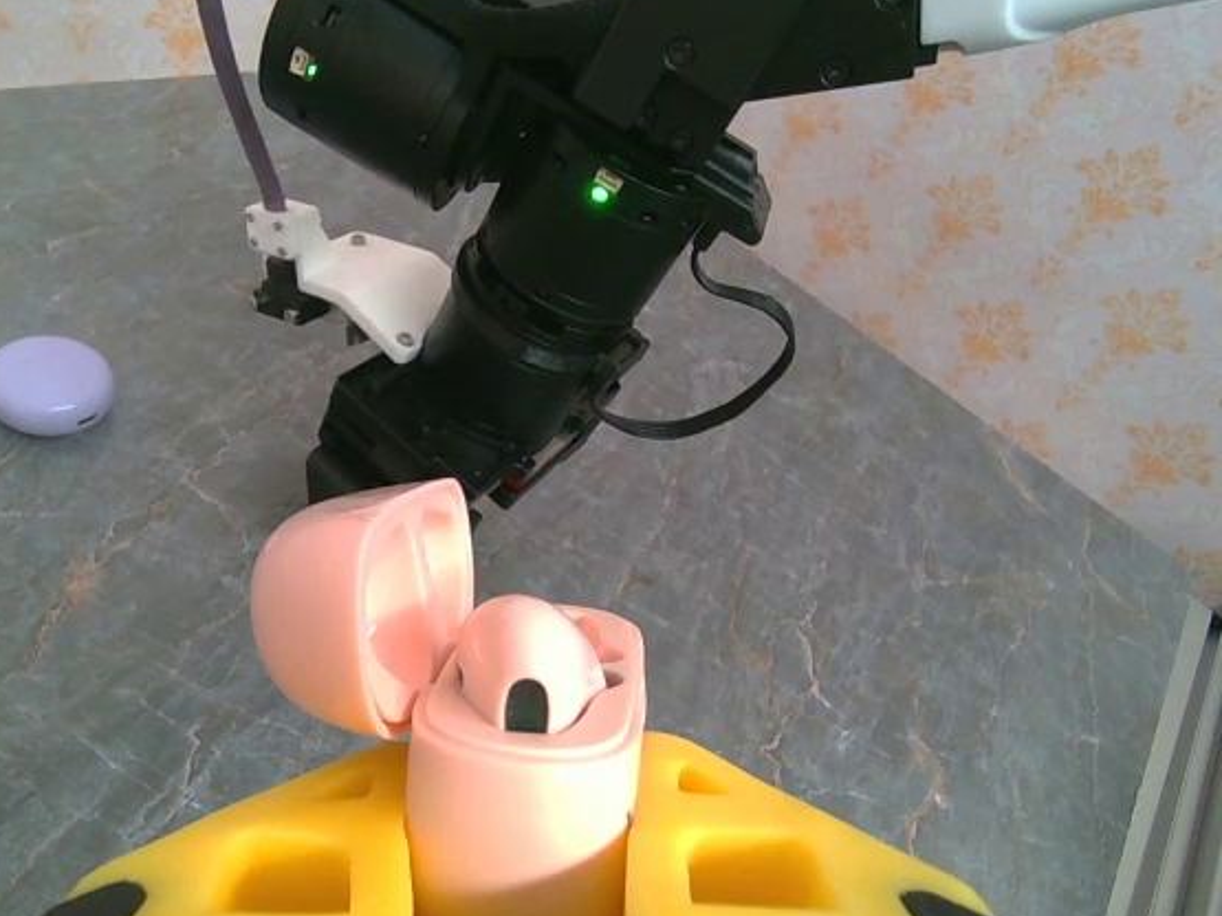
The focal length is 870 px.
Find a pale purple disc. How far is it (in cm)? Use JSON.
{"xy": [45, 386], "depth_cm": 34.6}
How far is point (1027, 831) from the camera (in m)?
0.373
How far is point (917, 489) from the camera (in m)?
0.530
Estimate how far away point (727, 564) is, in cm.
43.0
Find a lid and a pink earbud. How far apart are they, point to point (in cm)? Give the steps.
Lid: pixel (364, 584), depth ≈ 7.4 cm
Pink earbud: pixel (529, 666), depth ≈ 7.0 cm
Difference across the image ≈ 1.5 cm
Depth difference = 7.4 - 7.0 = 0.4 cm
Distance = √(difference across the image² + depth difference²) = √(1.5² + 0.4²) = 1.6 cm
